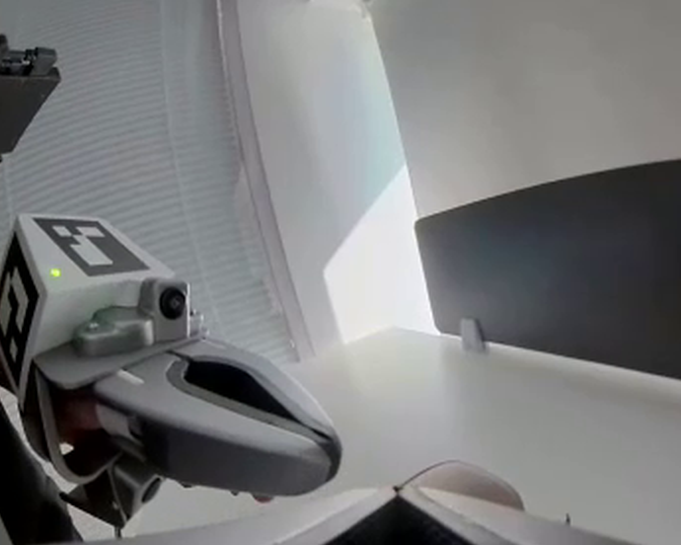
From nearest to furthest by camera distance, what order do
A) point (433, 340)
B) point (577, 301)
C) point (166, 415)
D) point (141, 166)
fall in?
point (166, 415) < point (577, 301) < point (433, 340) < point (141, 166)

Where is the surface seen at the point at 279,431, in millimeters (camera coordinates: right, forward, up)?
(-26, 106, -60)

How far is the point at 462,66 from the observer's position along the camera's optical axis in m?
0.589

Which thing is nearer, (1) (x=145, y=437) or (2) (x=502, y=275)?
(1) (x=145, y=437)

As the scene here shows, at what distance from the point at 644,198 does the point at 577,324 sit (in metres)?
0.176

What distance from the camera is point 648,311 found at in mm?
216

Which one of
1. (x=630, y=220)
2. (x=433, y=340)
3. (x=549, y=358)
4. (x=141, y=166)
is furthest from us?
(x=141, y=166)

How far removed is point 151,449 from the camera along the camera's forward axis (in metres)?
0.098

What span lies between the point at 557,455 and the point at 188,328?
315mm

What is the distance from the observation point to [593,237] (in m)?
0.268

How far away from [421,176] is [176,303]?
2.435 feet

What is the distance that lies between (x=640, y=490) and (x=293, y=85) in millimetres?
1008

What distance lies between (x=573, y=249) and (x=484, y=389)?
217 mm

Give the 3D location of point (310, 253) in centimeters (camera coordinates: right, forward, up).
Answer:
(-7.5, 77.5, 4.8)

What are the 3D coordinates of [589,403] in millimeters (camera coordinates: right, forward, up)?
(275, 237, -137)

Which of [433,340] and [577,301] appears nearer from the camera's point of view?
[577,301]

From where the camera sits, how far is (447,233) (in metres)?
0.495

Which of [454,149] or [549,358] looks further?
[454,149]

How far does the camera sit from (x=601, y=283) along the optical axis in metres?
0.266

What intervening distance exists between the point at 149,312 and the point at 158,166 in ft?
2.194

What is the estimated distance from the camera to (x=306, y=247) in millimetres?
772

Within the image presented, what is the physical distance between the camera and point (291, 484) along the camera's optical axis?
3.74 inches

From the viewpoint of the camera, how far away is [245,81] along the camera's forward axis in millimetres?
735
